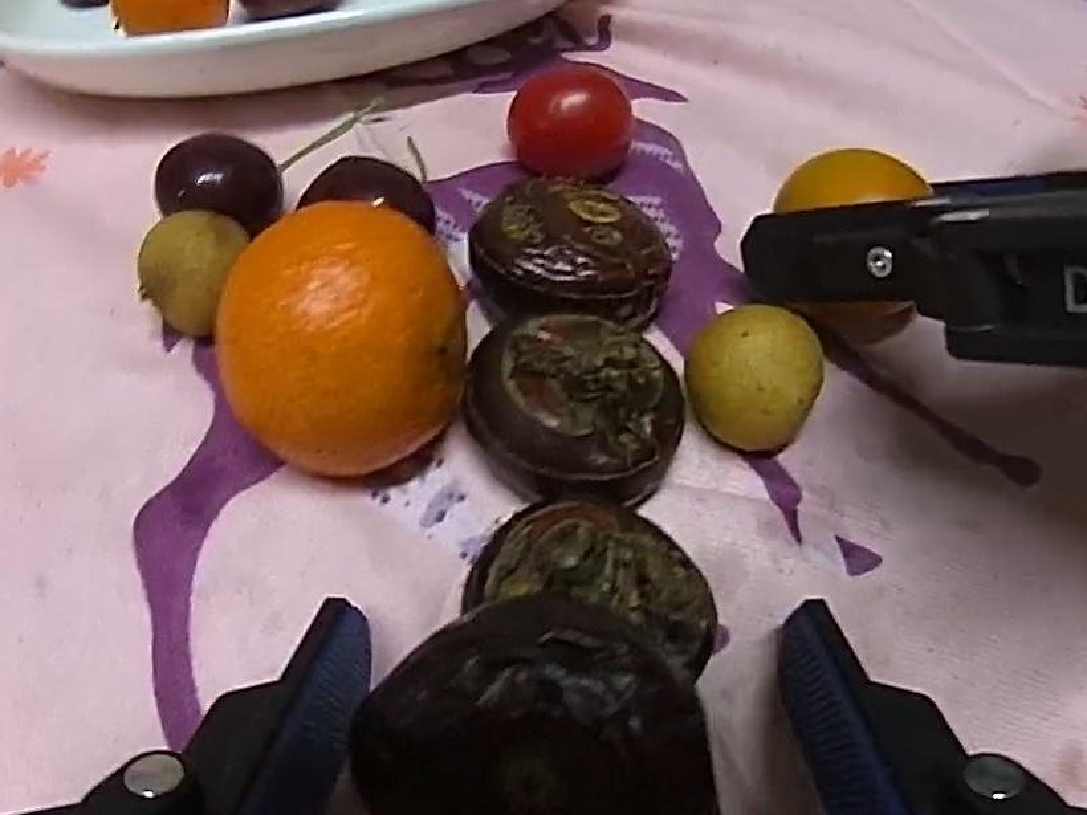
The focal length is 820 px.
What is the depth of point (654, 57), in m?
0.248
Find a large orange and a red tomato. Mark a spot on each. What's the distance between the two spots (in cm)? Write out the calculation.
Large orange: at (338, 312), depth: about 11.7 cm
Red tomato: at (568, 119), depth: about 18.9 cm
Gap in the image plane: about 6.6 cm
Depth gap = 18.9 - 11.7 = 7.2 cm
Distance = sqrt(gap in the image plane^2 + depth gap^2) = sqrt(6.6^2 + 7.2^2) = 9.8 cm
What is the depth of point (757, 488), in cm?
14.6
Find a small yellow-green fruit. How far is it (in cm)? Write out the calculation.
Position in the image: (752, 377)
Opposite edges: (723, 442), (780, 308)
Size in pixels = sqrt((780 - 723)^2 + (442 - 308)^2) = 146 px
Physical size: about 2.6 cm
Distance = focal length * physical size / size in pixels = 820 * 2.6 / 146 = 14.6 cm
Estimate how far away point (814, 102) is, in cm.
23.2
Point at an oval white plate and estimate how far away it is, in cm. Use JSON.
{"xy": [390, 17], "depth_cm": 18.7}
